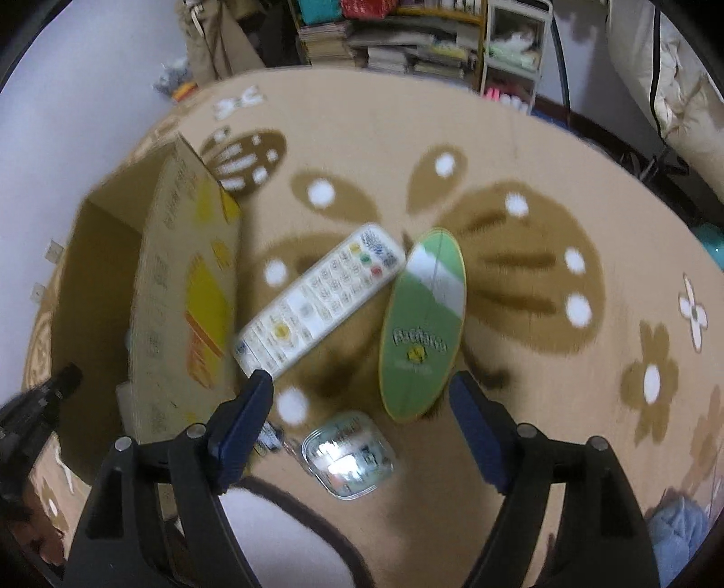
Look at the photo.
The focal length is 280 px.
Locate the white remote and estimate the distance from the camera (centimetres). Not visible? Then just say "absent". (319, 301), 19.4 centimeters
